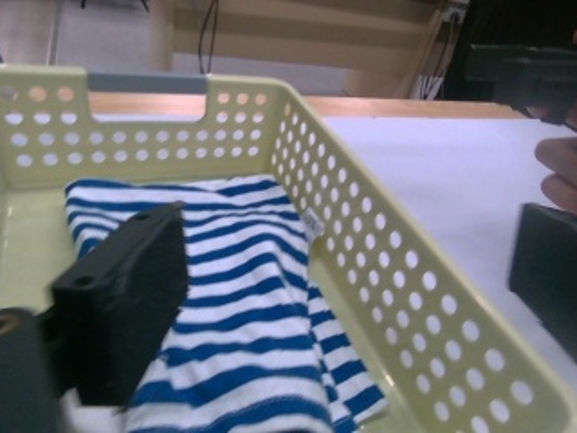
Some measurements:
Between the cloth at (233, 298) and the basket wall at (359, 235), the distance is 3 in.
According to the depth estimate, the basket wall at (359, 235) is 9 in from the camera.
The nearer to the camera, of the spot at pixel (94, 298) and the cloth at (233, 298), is the spot at pixel (94, 298).
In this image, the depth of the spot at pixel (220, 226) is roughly 10 in.
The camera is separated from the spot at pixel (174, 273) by 3 in.
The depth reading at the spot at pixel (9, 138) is 10 in.
